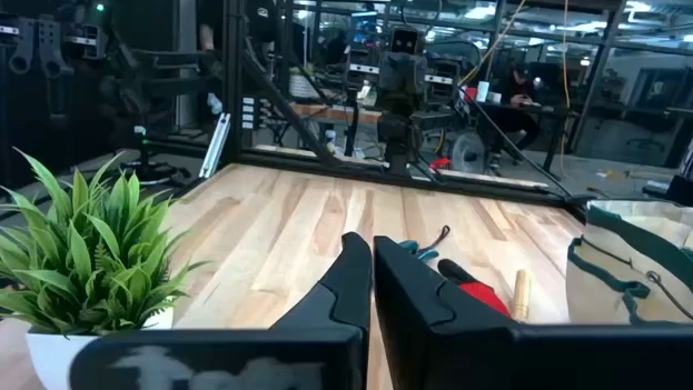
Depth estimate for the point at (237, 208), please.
Looks like 0.579 meters.
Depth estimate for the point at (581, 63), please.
Looks like 4.198 meters.
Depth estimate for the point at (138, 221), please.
Looks like 0.234 meters.
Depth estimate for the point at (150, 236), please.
Looks like 0.234 meters.
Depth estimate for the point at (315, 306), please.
Looks like 0.065 meters.
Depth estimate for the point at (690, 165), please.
Looks like 3.262 meters.
